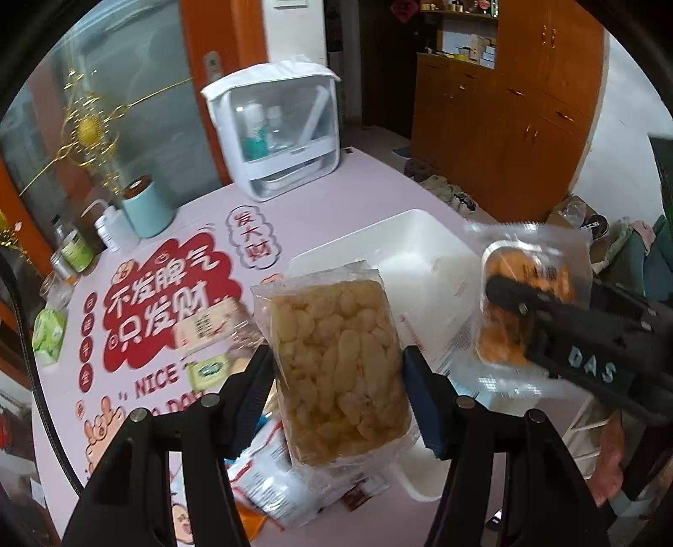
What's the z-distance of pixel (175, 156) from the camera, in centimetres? 52.7
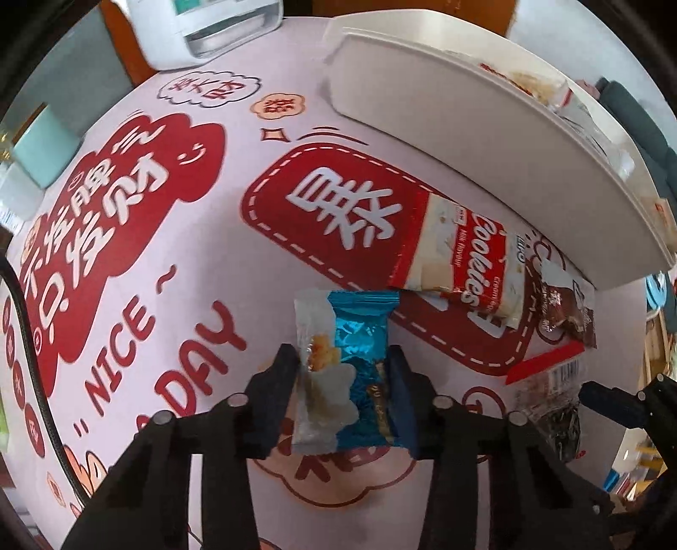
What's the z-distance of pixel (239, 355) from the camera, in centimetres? 12.6
